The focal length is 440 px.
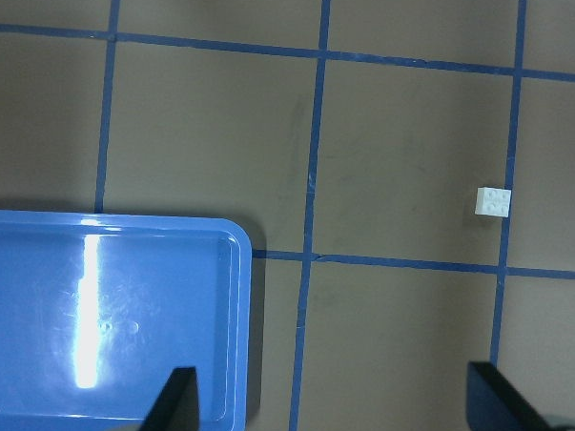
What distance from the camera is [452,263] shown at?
20.84 inches

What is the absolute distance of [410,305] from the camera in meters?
0.529

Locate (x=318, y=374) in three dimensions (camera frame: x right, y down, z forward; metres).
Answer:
(0.038, 0.189, 0.529)

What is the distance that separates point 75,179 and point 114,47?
15.9cm

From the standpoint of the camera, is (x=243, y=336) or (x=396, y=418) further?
(x=396, y=418)

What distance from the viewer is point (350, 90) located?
20.46 inches

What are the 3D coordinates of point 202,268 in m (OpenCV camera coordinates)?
(-0.099, 0.062, 0.520)

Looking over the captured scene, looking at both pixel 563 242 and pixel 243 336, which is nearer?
pixel 243 336

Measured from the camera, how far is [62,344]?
0.518 m

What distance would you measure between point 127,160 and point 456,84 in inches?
15.60

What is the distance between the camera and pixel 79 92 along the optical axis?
512 mm

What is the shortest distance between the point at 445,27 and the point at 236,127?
274mm

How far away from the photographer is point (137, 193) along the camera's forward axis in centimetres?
51.7

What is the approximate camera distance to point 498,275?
53.1 cm

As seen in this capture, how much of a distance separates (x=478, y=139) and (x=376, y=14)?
0.626ft

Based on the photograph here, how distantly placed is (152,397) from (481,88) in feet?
1.749

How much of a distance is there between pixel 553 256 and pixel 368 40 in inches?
13.48

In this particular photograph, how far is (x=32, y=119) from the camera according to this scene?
0.512 meters

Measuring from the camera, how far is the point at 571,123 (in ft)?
1.731

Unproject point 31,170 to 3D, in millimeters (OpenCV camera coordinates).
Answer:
(-293, -52, 513)
